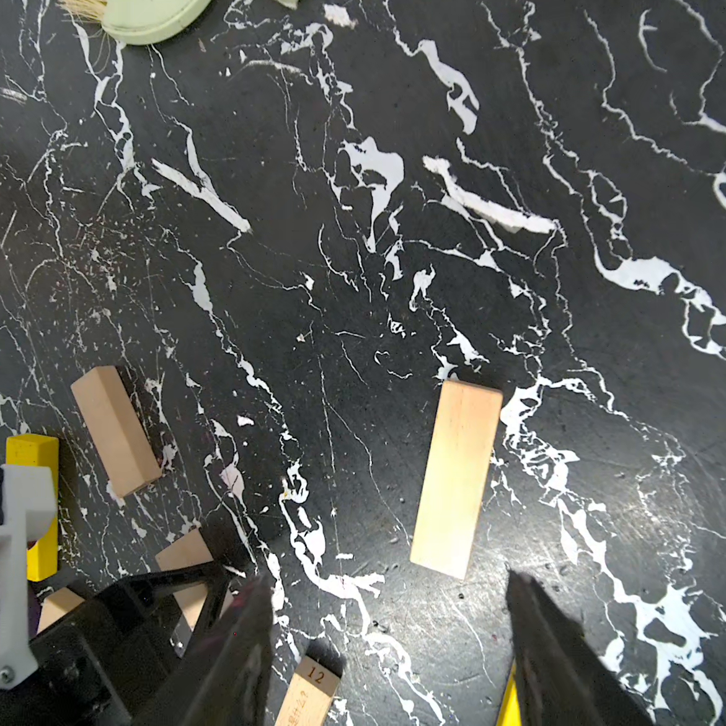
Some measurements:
What direction, left or right, puts the gripper in line with the yellow block at pixel (33,451)? Tell me briefly.
Left!
How far forward along the approach axis does the plain tan wooden block at pixel (467,409) sit relative to the gripper's fingertips? Tell me briefly.
4.3 inches forward.
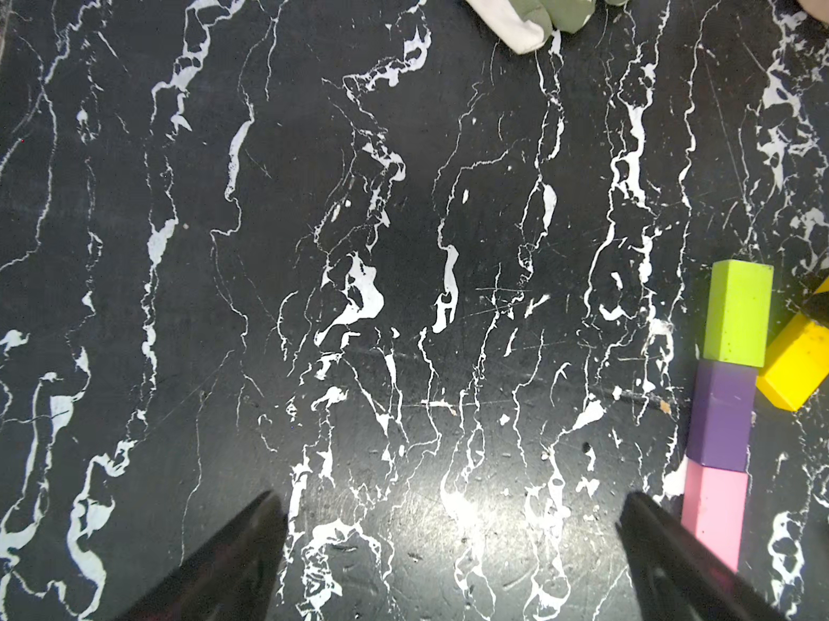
What direction, left or right, puts the gripper in line with the yellow block at pixel (808,348)? Tell me briefly.
Right!
How far forward along the approach axis does the lime green block at pixel (741,279) sit relative to the gripper's fingertips? Tell me briefly.
5.7 inches forward.
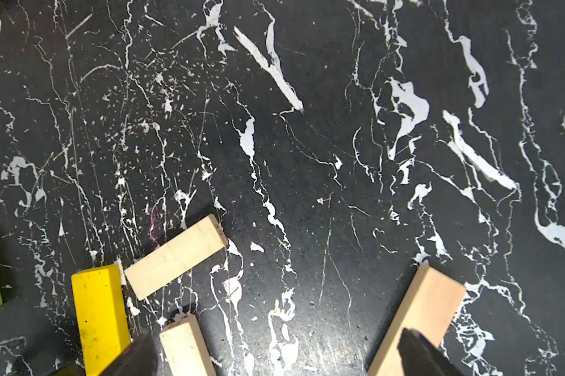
What direction, left or right, puts the gripper in line with the tan block at pixel (182,340)? Tell me briefly.
Left!
How far forward along the approach axis does the tan block at pixel (182,340) sit relative to the gripper's fingertips? Tell me briefly.
3.3 inches forward.
